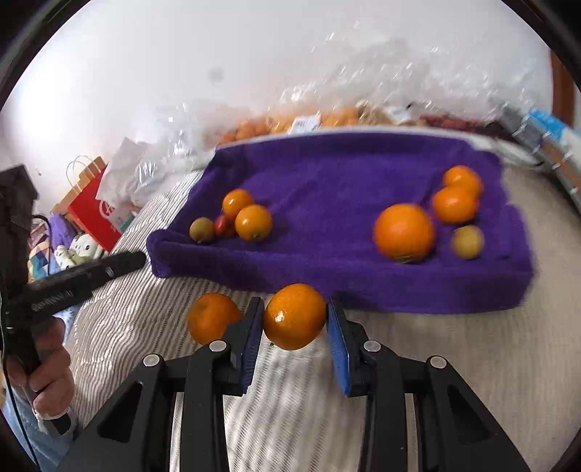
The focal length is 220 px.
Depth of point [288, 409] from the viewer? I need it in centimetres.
11.1
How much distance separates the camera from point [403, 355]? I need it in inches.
4.6
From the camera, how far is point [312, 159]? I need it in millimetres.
284
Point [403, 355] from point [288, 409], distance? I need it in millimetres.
79
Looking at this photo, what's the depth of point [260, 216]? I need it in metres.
0.195
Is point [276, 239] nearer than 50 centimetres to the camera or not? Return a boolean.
True
